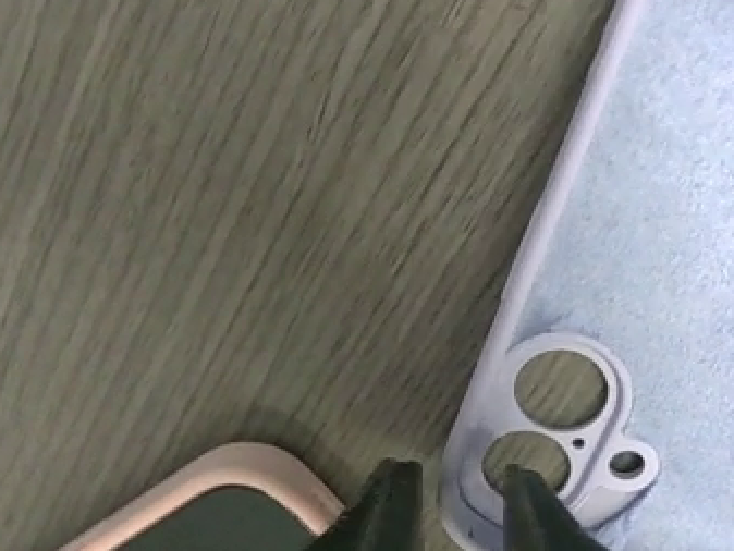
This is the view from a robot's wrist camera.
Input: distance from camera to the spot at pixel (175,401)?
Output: Maybe 16.3 centimetres.
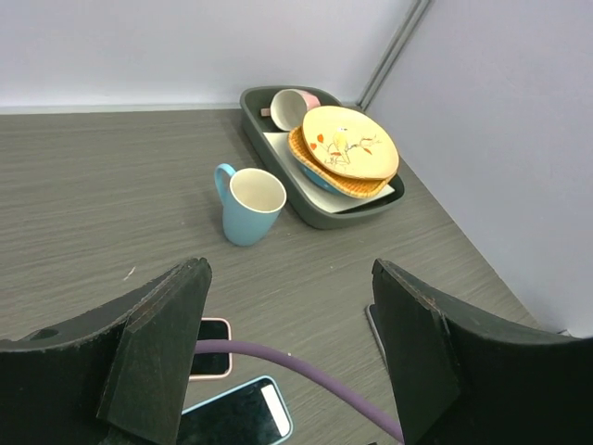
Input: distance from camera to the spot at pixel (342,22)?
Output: Maybe 78.9 centimetres.
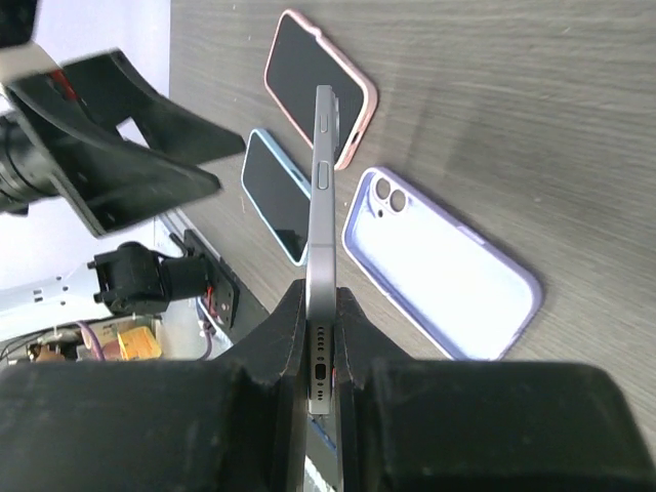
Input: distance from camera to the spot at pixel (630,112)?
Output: Maybe 17.4 centimetres.
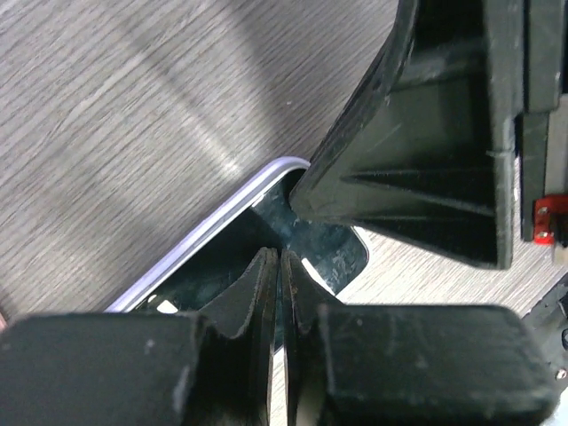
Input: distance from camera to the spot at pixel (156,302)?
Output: Maybe 14.7 centimetres.
